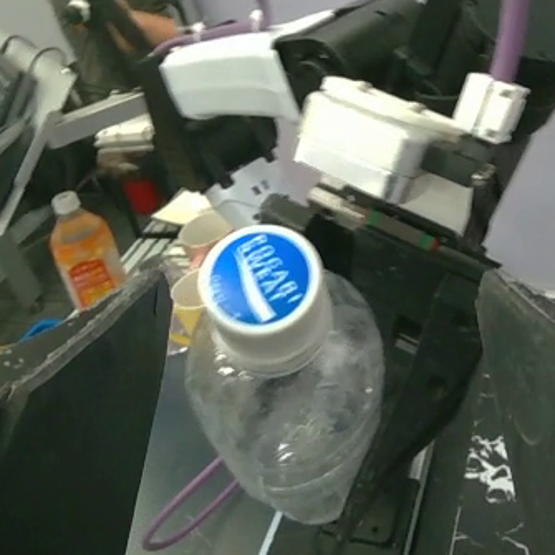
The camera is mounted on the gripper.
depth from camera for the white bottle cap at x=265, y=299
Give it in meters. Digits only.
0.153

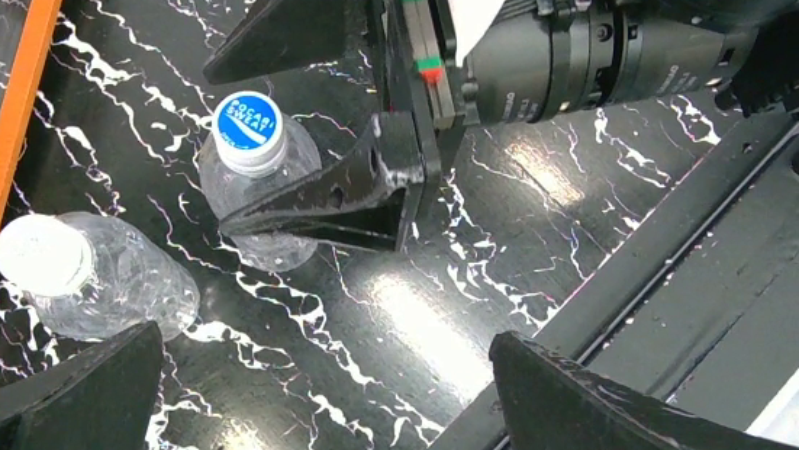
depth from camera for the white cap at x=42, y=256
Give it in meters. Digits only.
0.222

